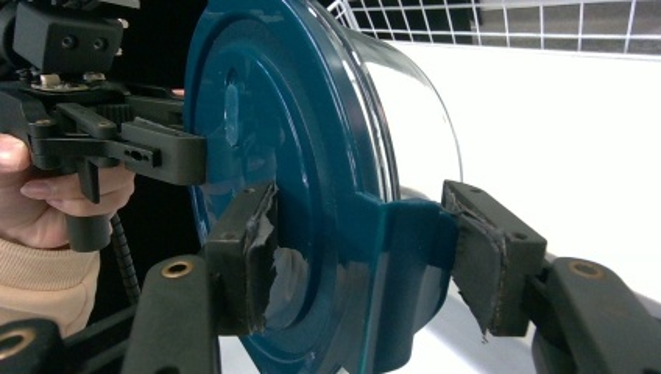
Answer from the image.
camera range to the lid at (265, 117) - 10.0 centimeters
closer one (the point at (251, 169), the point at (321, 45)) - the point at (321, 45)
